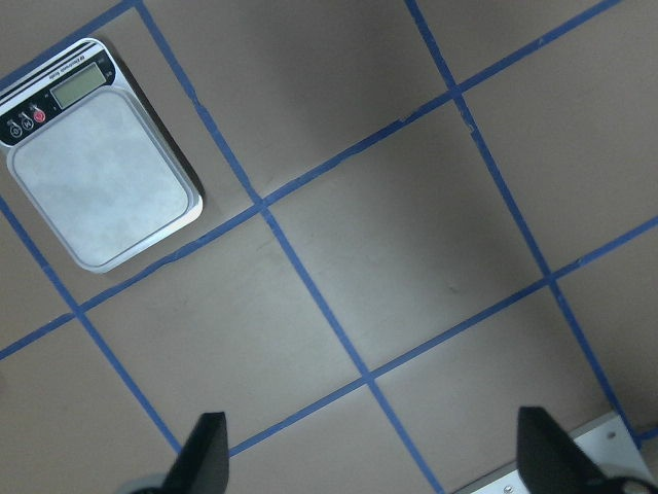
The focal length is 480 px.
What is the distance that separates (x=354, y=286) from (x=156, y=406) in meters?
0.272

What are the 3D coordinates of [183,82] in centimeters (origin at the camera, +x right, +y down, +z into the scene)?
(-15.4, -17.3, 49.7)

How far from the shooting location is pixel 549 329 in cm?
56.2

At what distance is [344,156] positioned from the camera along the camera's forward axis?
20.36 inches

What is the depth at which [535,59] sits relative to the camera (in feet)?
1.661

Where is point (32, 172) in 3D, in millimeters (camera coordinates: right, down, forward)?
(-297, -76, 473)

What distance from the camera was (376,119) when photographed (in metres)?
0.511

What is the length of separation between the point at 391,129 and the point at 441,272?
0.170m

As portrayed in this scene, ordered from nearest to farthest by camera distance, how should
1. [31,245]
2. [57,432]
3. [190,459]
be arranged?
[190,459], [31,245], [57,432]

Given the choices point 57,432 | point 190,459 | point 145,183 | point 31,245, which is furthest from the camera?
point 57,432

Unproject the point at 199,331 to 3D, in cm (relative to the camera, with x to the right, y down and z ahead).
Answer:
(-15.1, 9.5, 54.7)

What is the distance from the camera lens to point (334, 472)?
58.6 cm

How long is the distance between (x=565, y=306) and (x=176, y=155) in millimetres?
473

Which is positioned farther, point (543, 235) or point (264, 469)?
point (264, 469)

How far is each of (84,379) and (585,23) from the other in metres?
0.679

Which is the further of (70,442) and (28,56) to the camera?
(70,442)

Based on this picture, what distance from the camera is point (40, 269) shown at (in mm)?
526

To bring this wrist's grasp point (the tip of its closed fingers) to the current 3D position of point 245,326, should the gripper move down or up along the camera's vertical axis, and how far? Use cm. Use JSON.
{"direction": "down", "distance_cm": 3.2}

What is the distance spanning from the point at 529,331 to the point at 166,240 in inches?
16.97

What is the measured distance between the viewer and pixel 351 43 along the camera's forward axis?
0.496 m

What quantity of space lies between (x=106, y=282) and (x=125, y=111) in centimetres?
19.1

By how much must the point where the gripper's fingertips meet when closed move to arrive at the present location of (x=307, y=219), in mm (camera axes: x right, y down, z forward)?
(-39, -90, 368)

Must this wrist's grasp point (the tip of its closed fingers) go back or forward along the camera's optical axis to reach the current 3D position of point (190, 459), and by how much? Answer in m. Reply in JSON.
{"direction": "back", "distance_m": 0.042}

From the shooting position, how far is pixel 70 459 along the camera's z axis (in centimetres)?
56.9

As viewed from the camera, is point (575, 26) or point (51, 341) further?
point (51, 341)

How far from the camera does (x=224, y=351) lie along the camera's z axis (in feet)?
1.812

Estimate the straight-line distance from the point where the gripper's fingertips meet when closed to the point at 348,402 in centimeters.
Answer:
42.9
